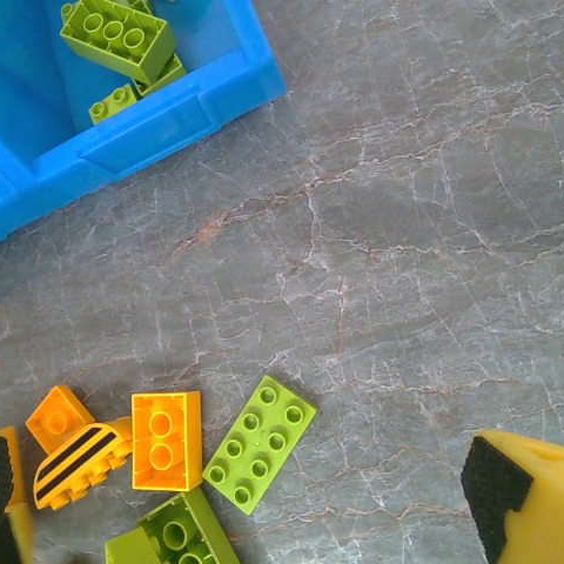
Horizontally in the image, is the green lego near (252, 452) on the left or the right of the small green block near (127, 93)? right
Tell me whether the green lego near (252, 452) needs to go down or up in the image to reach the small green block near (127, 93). up
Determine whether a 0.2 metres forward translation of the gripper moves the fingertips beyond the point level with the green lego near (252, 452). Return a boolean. true
